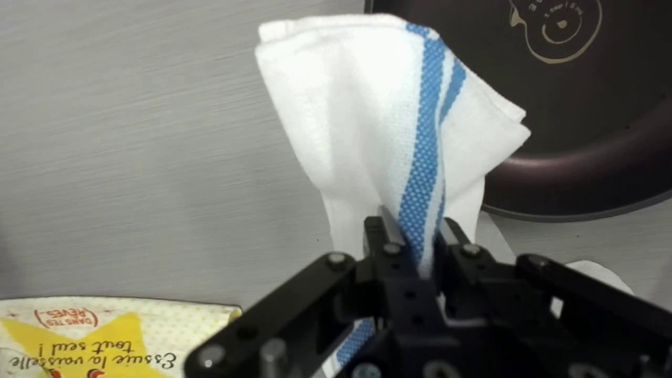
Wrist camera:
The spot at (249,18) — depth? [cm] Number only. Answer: 33.9
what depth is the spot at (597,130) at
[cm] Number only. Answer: 34.5
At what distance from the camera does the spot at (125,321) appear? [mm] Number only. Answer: 519
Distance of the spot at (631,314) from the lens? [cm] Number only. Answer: 10.0
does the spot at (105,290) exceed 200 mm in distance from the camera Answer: yes
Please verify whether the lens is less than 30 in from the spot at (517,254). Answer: yes
